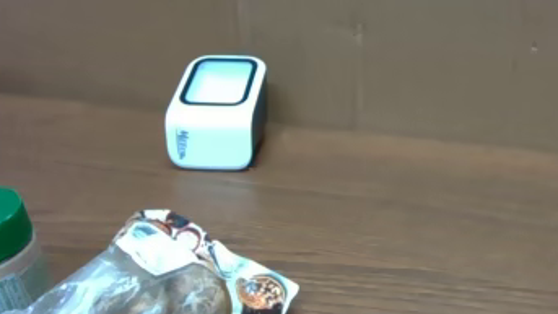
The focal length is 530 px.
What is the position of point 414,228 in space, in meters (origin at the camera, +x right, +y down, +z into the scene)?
(0.117, 0.062, 0.443)

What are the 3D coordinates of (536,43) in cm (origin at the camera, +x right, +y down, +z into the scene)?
(26.4, -11.8, 51.7)

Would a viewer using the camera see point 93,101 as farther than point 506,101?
Yes

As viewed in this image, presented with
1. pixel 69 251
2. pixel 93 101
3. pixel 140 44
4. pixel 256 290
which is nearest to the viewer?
pixel 256 290

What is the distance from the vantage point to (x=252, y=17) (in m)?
0.64

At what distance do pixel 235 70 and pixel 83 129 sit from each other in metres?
0.23

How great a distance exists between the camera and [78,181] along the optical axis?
0.57 m

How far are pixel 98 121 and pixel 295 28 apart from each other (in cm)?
28.7

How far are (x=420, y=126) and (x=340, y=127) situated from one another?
0.10 m

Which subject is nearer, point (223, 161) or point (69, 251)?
point (69, 251)

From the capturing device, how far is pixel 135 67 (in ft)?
2.43

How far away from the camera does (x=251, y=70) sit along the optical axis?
1.925ft

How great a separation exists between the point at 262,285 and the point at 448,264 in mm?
151

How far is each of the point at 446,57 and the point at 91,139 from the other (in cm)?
42.2

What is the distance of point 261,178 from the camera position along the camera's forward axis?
0.55 m

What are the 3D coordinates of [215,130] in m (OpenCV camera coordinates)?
(-0.060, -0.025, 0.544)

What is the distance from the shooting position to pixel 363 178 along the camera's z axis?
53.1cm

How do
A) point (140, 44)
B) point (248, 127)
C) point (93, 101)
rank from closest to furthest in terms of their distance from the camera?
point (248, 127) < point (140, 44) < point (93, 101)

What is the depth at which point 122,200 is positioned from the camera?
0.52m

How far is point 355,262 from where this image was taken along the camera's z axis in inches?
15.94

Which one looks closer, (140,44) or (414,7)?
(414,7)

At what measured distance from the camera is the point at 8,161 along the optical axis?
2.036ft

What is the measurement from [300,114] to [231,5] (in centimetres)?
14.9
